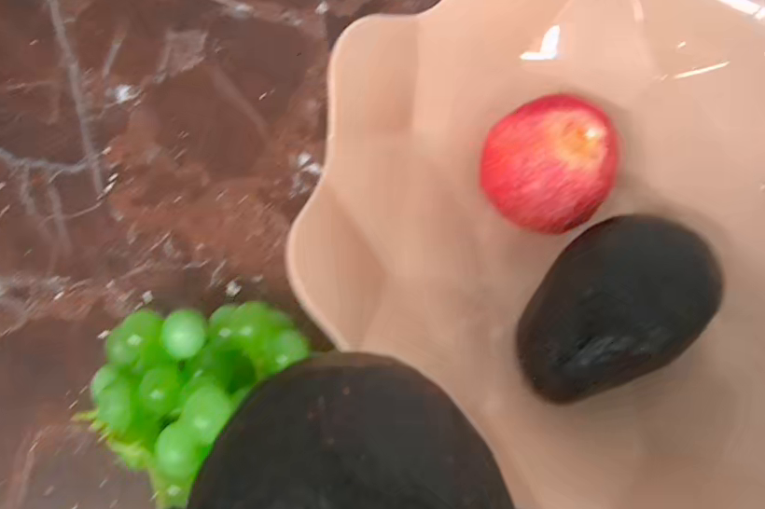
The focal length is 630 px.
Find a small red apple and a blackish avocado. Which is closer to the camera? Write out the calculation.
Small red apple: pixel (548, 169), depth ≈ 27.0 cm
Blackish avocado: pixel (629, 293), depth ≈ 24.3 cm
Depths: 24.3 < 27.0
Closer to the camera: blackish avocado
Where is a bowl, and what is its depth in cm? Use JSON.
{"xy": [673, 468], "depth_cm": 24.3}
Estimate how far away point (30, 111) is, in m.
0.35
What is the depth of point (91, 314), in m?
0.31
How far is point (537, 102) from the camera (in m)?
0.29
